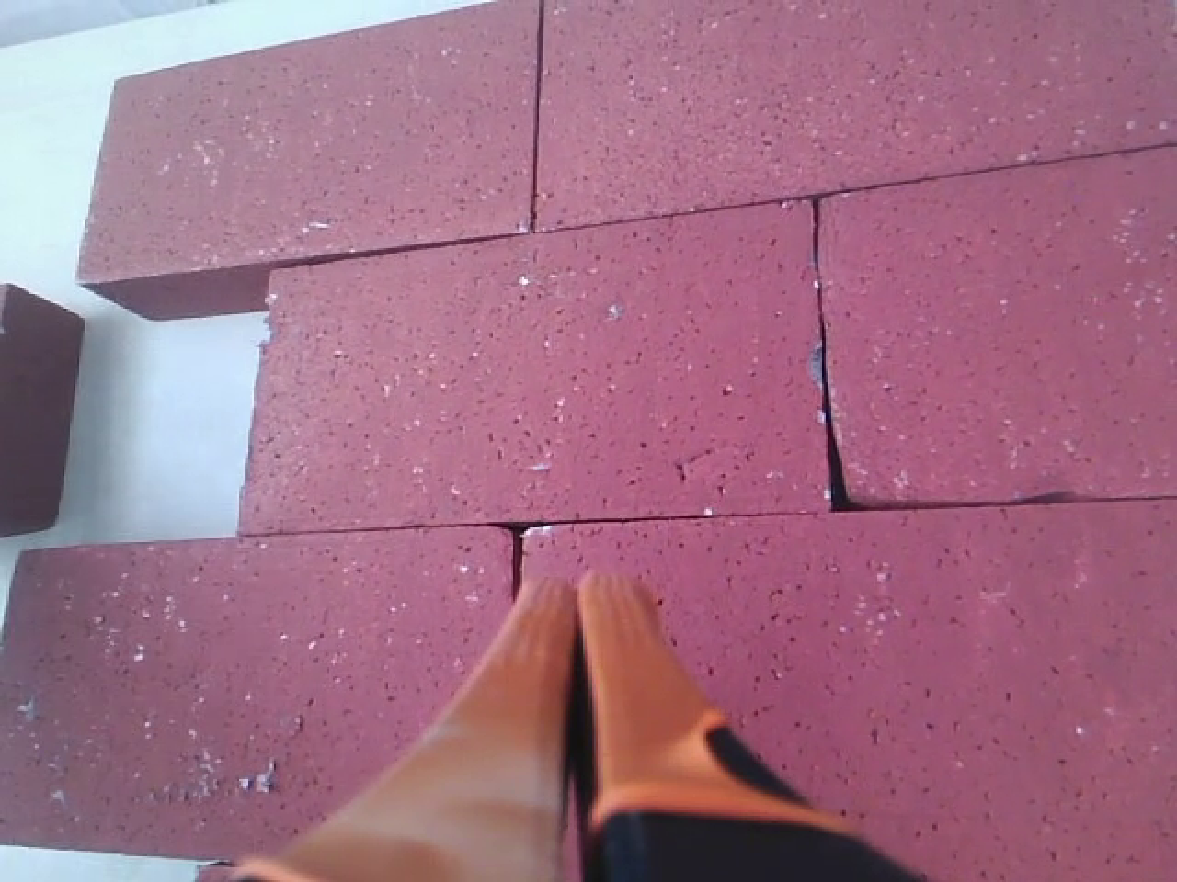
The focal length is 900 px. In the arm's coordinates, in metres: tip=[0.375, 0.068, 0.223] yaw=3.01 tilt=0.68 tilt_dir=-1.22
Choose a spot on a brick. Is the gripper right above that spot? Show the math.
Brick: at (1003, 316)
Spot straight below the gripper: (778, 631)
Error right in the picture ≈ 0.076 m
Error up in the picture ≈ 0.104 m
Picture right, in the arm's axes = (cos(yaw), sin(yaw)) = (cos(3.01), sin(3.01)) = (-0.991, 0.131)
Picture up, in the arm's axes = (-sin(yaw), cos(yaw)) = (-0.131, -0.991)
Move = error right × picture right + error up × picture up = 0.076 × (-0.991, 0.131) + 0.104 × (-0.131, -0.991) = (-0.089, -0.093) m
Goal = tip + move = (0.375, 0.068) + (-0.089, -0.093) = (0.286, -0.025) m
Length of the move = √((-0.089)² + (-0.093)²) = 0.129 m
Lined up (within 0.02 m)? 0.129 ≥ 0.02, so no
